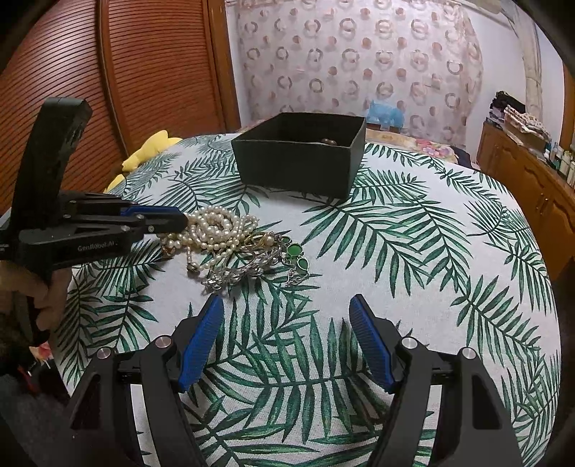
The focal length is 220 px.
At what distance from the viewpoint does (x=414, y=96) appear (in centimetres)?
137.4

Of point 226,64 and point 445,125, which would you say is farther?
point 226,64

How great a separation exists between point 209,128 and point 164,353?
1.421 m

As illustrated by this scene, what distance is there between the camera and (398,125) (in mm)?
1549

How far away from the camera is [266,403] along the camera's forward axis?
9.7cm

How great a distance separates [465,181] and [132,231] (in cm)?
38.1

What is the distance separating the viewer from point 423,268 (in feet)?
0.480

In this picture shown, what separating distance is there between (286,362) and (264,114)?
244.3 centimetres

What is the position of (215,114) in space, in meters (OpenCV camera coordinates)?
(-0.452, -0.820, 1.191)

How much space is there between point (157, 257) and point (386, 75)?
212.6cm

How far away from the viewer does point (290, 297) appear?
0.477ft

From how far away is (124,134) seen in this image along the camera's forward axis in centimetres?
69.9

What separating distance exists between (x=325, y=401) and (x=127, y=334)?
0.150m

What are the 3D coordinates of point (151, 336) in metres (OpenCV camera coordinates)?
(-0.098, 0.068, 0.129)

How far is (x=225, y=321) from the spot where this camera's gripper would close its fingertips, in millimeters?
45

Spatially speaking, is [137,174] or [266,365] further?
[137,174]

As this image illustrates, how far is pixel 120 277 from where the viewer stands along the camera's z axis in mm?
170

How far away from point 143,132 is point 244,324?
3.560ft

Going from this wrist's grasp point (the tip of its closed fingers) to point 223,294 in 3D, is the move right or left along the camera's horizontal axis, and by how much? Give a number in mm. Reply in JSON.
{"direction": "left", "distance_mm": 46}

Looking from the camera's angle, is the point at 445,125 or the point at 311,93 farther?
the point at 311,93

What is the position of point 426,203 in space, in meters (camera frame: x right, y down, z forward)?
(0.150, -0.041, 0.200)

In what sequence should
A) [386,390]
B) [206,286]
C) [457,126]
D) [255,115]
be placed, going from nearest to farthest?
1. [386,390]
2. [206,286]
3. [457,126]
4. [255,115]

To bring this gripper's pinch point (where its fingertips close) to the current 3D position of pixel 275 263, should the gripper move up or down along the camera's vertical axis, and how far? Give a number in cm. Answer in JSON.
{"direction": "up", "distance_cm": 2.1}

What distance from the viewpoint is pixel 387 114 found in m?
1.563

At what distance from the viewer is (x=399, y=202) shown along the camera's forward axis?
205 mm

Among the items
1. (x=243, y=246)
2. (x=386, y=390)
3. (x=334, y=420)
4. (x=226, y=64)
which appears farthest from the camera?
(x=226, y=64)

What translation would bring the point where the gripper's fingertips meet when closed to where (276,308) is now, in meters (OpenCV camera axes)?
(-0.007, 0.007, 0.011)
